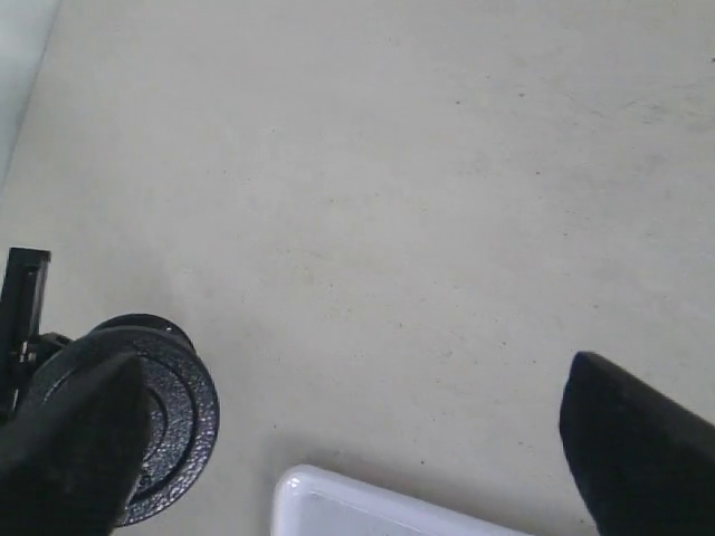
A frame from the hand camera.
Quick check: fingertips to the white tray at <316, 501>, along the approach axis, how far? Around 18.8cm forward.
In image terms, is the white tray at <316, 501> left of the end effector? Yes.
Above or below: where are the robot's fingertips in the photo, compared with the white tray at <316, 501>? In the photo, the robot's fingertips are above the white tray at <316, 501>.
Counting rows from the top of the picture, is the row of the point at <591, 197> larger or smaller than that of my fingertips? The row number is smaller for the point at <591, 197>.
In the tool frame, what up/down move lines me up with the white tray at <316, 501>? Move 22.1cm down.
